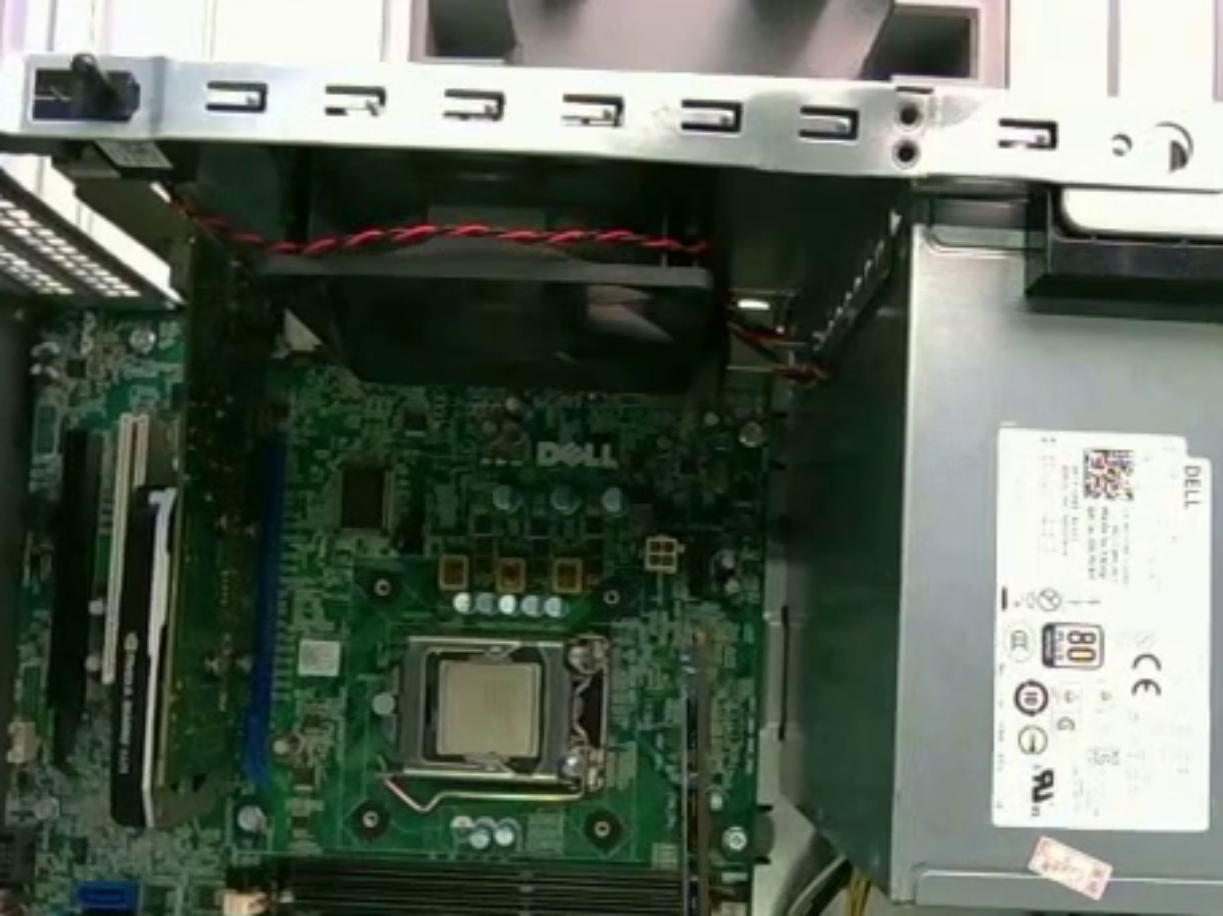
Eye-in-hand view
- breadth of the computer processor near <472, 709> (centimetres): 4.6
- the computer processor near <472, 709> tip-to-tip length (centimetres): 6.6
